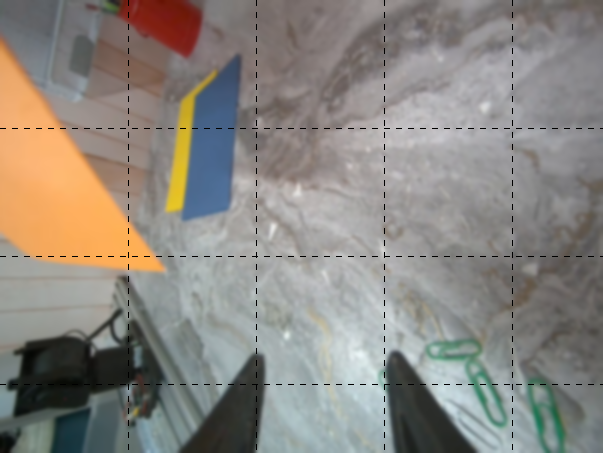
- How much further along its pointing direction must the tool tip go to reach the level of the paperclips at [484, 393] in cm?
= 1.8
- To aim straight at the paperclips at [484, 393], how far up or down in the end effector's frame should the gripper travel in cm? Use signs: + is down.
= 4.2
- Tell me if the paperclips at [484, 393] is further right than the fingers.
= Yes.
